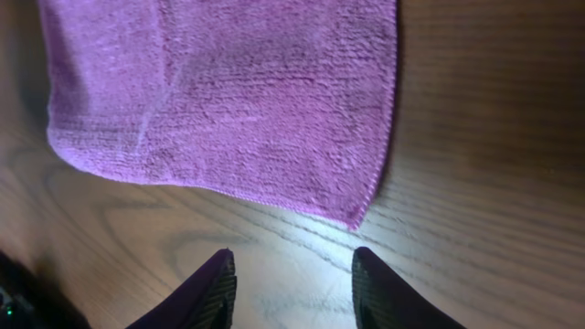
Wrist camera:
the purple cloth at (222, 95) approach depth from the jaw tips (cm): 9.4
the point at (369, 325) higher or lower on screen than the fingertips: lower
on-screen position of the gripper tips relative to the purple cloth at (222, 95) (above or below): below
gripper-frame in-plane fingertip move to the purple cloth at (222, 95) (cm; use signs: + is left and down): (3.8, -3.7)
